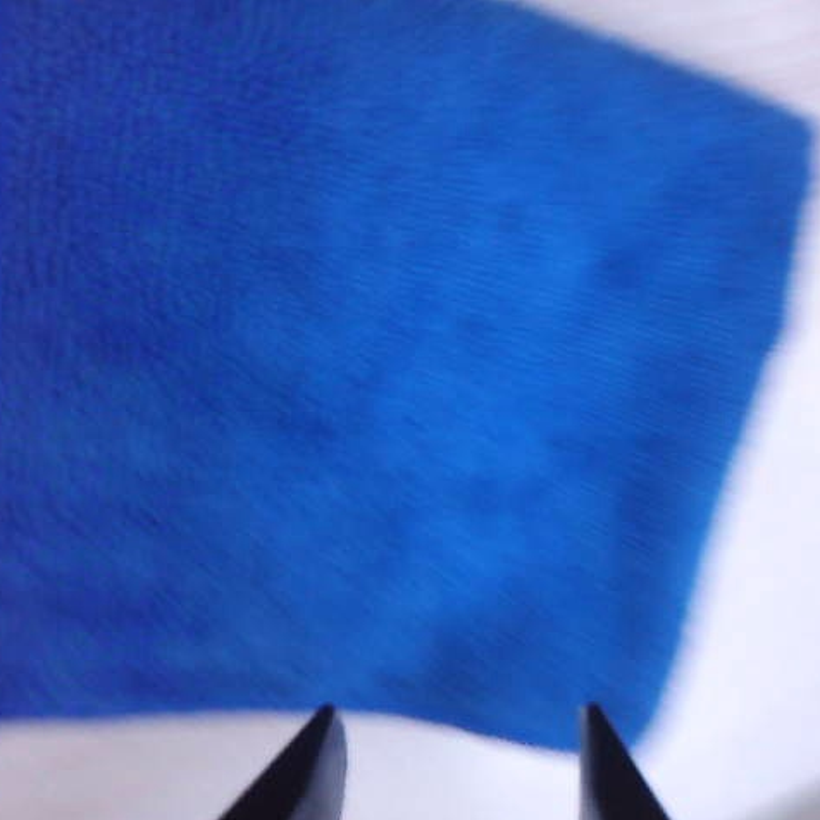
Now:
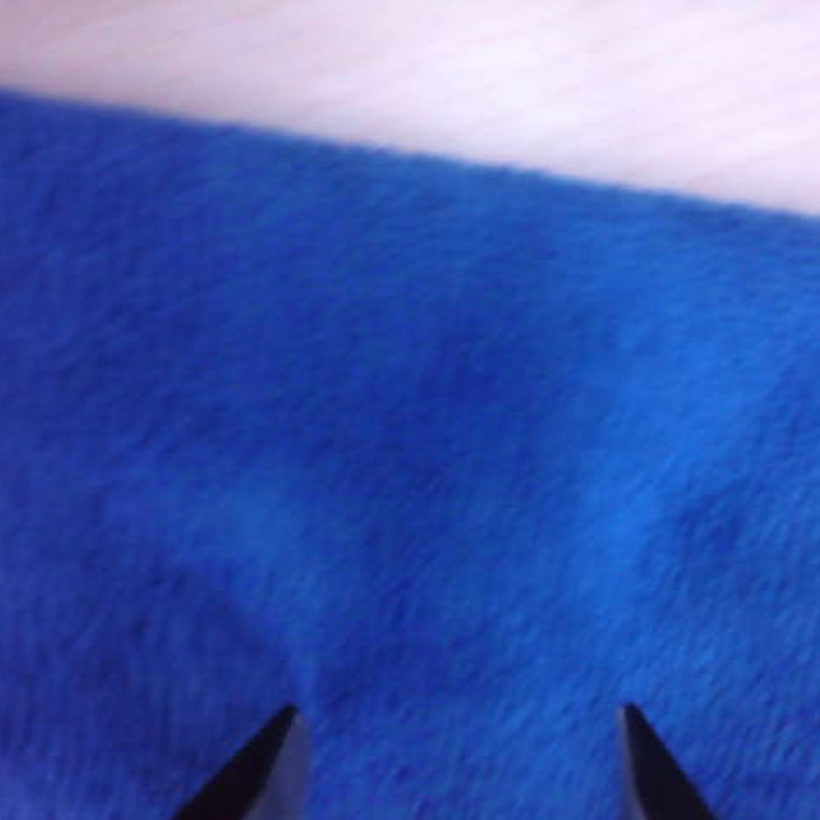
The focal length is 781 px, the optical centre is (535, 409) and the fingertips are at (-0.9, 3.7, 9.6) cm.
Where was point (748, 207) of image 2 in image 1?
[660, 58]
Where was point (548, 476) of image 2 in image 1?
[530, 220]
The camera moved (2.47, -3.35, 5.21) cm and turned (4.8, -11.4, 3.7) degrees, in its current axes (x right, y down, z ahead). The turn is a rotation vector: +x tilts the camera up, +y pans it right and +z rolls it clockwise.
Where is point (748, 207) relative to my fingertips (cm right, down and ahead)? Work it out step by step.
Same point in image 1: (660, 58)
Lens distortion: small
With the camera's turn undone = (660, 58) rotated by (-4.8, 11.4, -3.7) degrees = (798, 107)
Parallax in y = 107 - 207 = -100 px
Pixels from centre = 107 - 409 = -302 px
Depth = (focal length × move down - pixels from centre × move ahead) / parallax = (781 × (-3.35) - (-302) × 5.21) / (-100) = (-2616.35 - (-1573.42)) / (-100) = -1042.93 / (-100) = 10.4 cm
Right of the camera = (x - centre x) × depth / focal length = (748 - 535) × 10.4 / 781 = 2.8 cm
Down from the camera = (y - centre y) × depth / focal length = (207 - 409) × 10.4 / 781 = -2.7 cm
From the fingertips = (right, down, depth) - fingertips = (2.8, -2.7, 10.4) - (-0.9, 3.7, 9.6) = (3.7, -6.4, 0.8) cm
Would closing now pinch that exact spot? no
